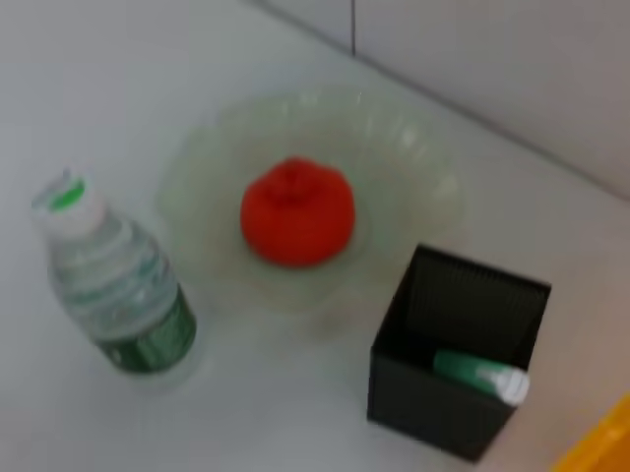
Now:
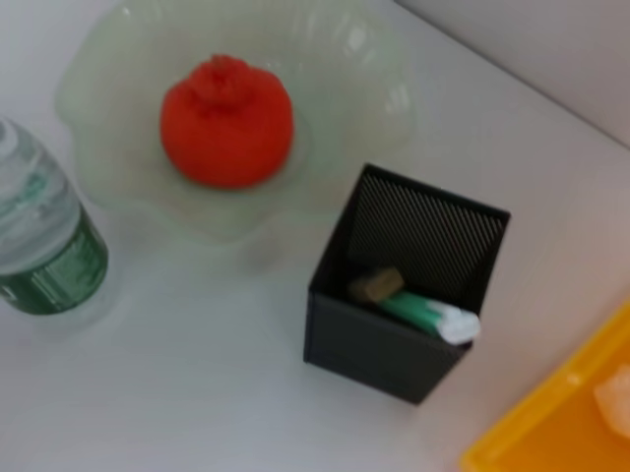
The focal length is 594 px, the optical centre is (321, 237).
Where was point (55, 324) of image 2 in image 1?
[149, 388]
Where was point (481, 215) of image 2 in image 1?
[524, 286]
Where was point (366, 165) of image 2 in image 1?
[420, 245]
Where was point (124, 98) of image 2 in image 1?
[211, 194]
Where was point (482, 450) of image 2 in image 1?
out of view
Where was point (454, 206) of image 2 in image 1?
[499, 278]
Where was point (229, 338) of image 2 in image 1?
[300, 403]
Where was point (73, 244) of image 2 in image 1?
[171, 315]
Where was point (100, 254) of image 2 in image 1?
[191, 325]
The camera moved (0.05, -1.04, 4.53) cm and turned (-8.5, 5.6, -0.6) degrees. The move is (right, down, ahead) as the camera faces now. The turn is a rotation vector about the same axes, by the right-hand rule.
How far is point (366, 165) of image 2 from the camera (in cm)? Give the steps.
Match in image 1: (420, 245)
Lens distortion: small
Corrected for the turn = (420, 245) rotated by (8.5, -5.6, 0.6) degrees = (362, 157)
Disparity in y = 157 − 165 = -8 px, too small to triangulate
Estimated depth ≈ 27.9 cm
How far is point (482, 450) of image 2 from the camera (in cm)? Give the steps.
Match in image 1: out of view, so can't triangulate
Estimated depth ≈ 26.1 cm
